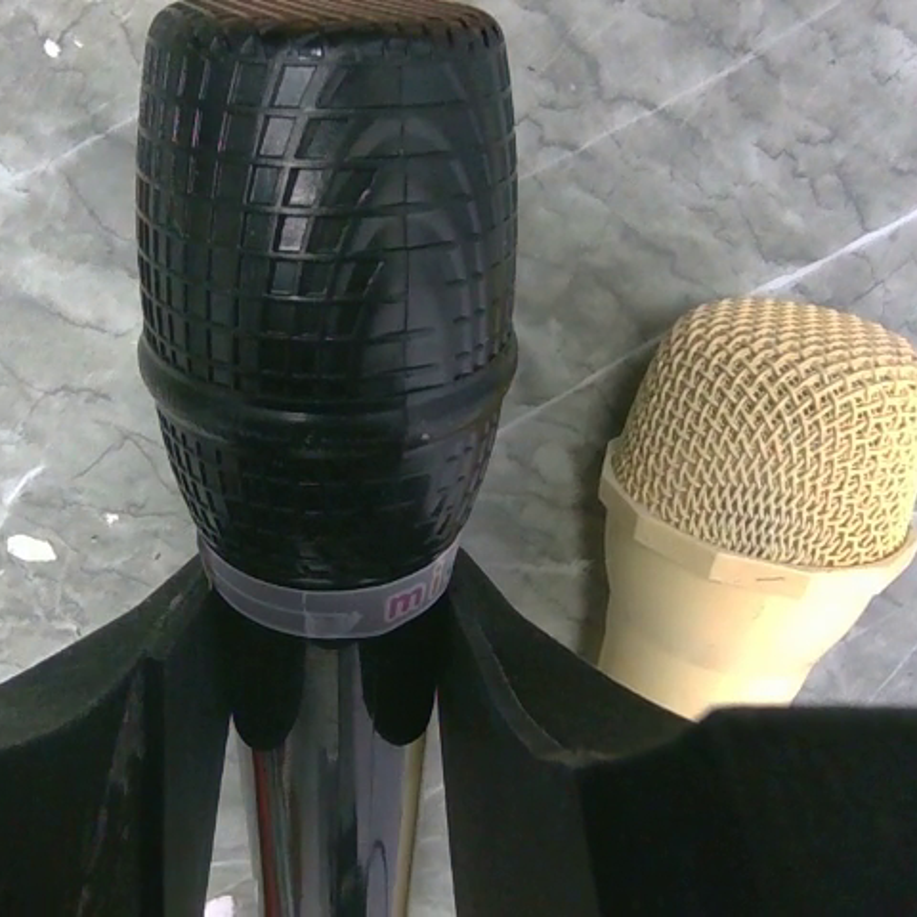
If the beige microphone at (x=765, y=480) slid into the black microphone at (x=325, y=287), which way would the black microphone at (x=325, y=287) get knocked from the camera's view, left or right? left
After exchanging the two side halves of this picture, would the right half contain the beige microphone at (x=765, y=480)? no
